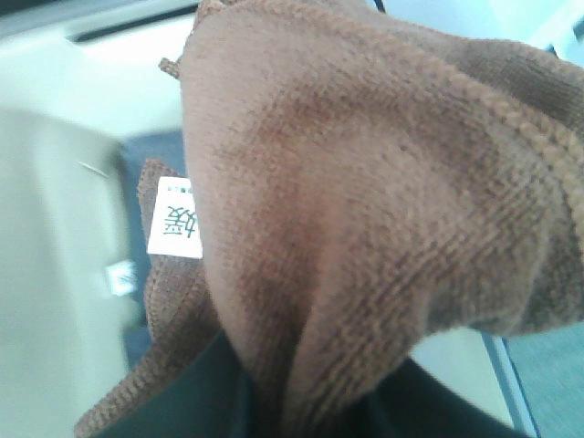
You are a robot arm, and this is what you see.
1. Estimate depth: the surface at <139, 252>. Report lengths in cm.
40 centimeters.
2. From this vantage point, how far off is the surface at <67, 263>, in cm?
35 centimeters.
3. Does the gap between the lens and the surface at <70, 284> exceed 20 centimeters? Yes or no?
Yes.
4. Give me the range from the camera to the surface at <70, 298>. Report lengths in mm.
341 millimeters.
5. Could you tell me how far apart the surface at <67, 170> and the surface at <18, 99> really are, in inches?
4 inches.
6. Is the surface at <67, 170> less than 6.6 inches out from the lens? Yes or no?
No.
